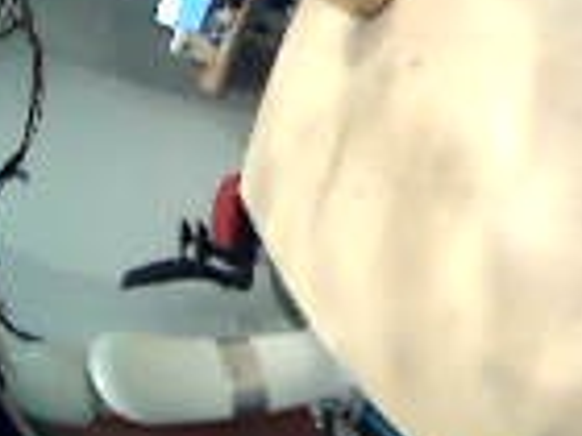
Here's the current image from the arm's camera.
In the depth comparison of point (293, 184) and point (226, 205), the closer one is point (293, 184).
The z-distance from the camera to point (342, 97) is thirty-three centimetres.
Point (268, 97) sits sixty-three centimetres from the camera.
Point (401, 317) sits twenty-four centimetres from the camera.
